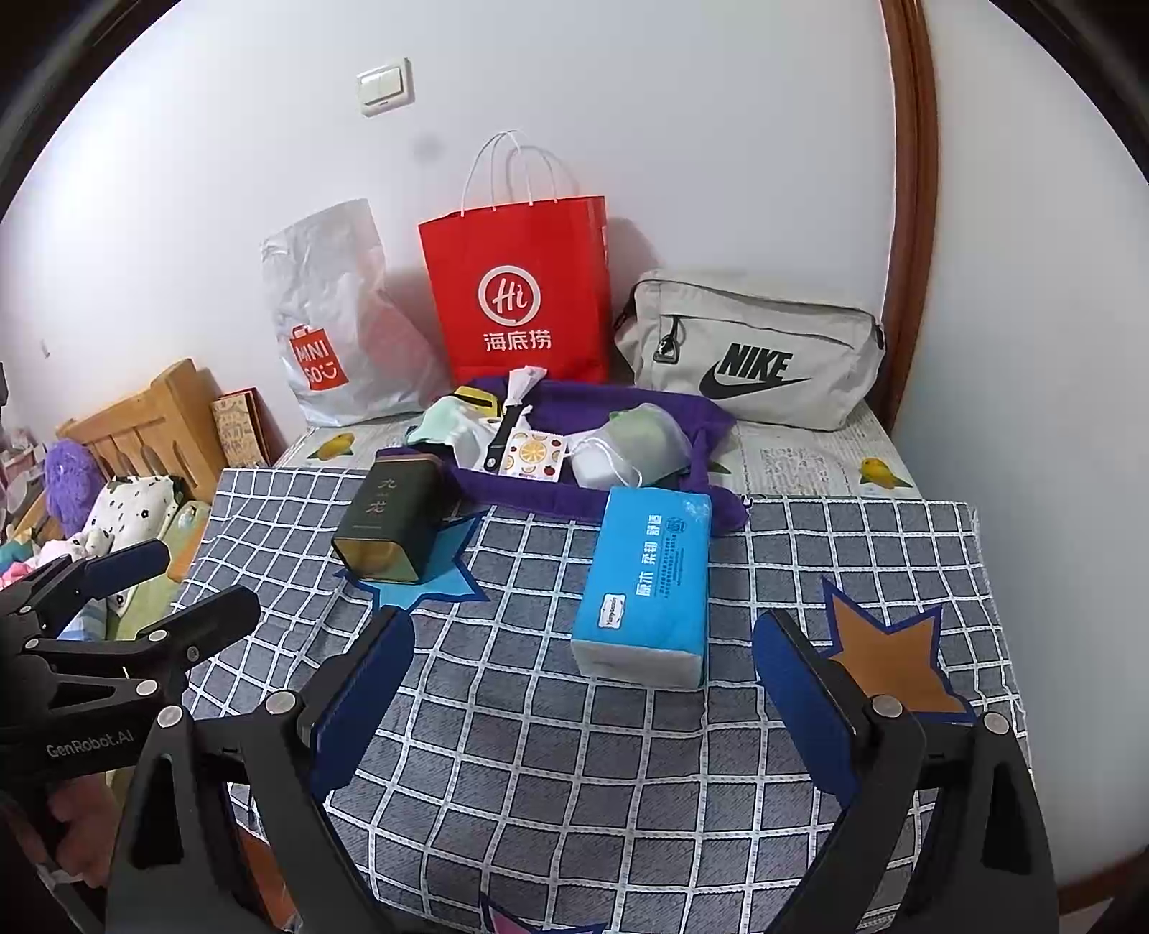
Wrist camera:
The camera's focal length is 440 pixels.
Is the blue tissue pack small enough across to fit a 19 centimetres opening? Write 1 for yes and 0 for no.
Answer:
1
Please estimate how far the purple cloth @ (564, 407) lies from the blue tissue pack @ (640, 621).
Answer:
Roughly 36.9 centimetres.
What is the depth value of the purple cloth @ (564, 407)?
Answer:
It's 58.6 centimetres away.
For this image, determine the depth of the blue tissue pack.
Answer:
Its depth is about 28.0 centimetres.
